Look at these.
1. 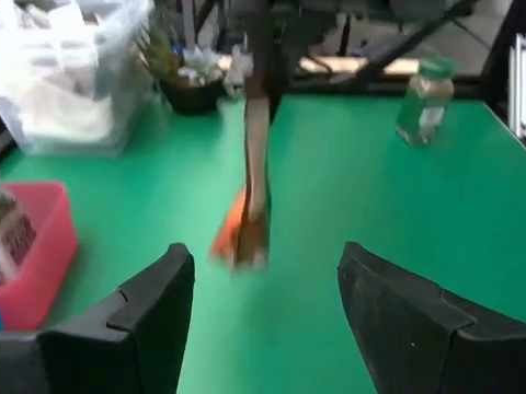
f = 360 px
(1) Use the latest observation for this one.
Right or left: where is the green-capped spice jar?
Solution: right
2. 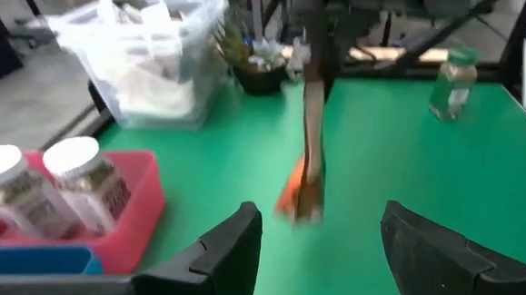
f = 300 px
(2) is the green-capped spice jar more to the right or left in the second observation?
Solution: right
